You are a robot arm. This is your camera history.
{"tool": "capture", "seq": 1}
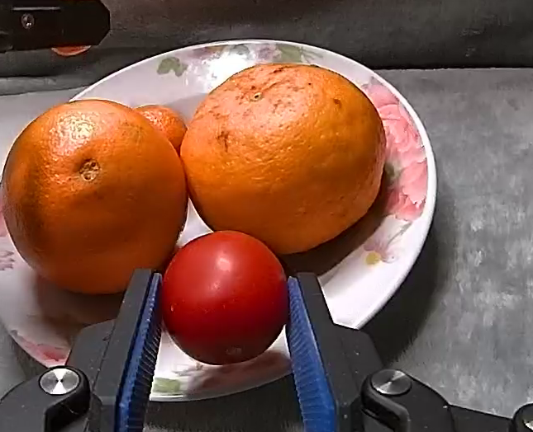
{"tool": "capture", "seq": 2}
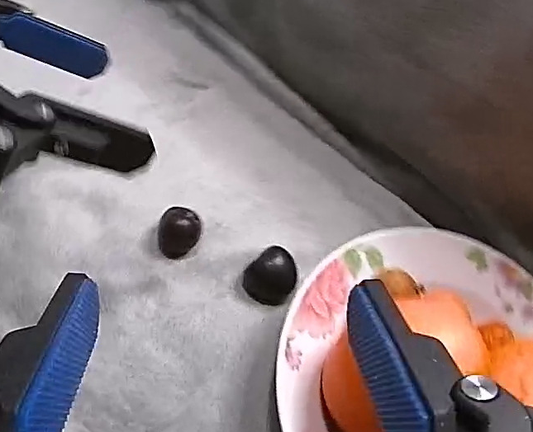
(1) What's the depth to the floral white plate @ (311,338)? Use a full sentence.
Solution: The z-distance from the camera to the floral white plate @ (311,338) is 8.7 inches.
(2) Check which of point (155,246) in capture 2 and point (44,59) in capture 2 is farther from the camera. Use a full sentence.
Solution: Given point (155,246) in capture 2 and point (44,59) in capture 2, the farther one from the lens is point (155,246) in capture 2.
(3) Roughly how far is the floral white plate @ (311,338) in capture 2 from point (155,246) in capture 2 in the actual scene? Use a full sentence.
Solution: The distance from the floral white plate @ (311,338) in capture 2 to point (155,246) in capture 2 is 3.7 inches.
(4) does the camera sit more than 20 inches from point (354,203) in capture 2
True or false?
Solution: false
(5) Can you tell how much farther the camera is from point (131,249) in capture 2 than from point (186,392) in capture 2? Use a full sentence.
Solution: How much farther point (131,249) in capture 2 is than point (186,392) in capture 2 from the camera: 1.6 inches.
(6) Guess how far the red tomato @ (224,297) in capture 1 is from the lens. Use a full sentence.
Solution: The scene depth at the red tomato @ (224,297) in capture 1 is 4.4 inches.
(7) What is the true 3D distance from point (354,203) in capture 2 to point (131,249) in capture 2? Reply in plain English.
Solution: Straight-line distance, point (354,203) in capture 2 to point (131,249) in capture 2: 5.5 inches.
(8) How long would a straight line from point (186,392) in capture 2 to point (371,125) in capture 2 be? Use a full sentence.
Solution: The direct distance between point (186,392) in capture 2 and point (371,125) in capture 2 works out to 8.0 inches.
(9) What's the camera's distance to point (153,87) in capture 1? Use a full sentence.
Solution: Point (153,87) in capture 1 appears at a camera distance of 9.6 inches.
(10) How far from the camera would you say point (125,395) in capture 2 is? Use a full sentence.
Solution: From the lens, point (125,395) in capture 2 is about 8.1 inches away.
